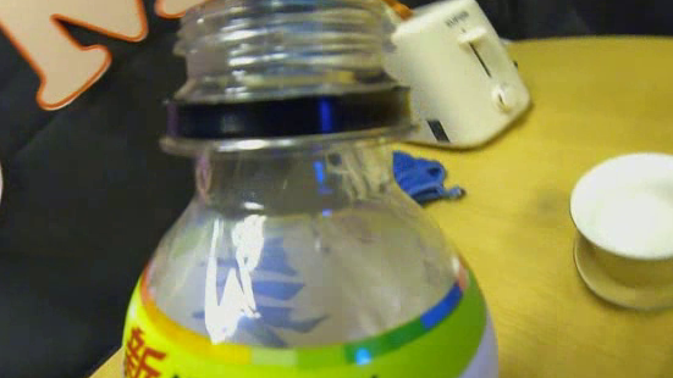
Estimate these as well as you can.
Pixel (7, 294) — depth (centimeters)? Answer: That's 52.3 cm.
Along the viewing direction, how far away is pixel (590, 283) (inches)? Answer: It's roughly 7.0 in from the lens.
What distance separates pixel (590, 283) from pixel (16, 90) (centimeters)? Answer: That's roughly 77.0 cm.
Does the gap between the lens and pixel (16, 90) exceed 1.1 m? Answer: no
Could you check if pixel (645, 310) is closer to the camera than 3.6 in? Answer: no
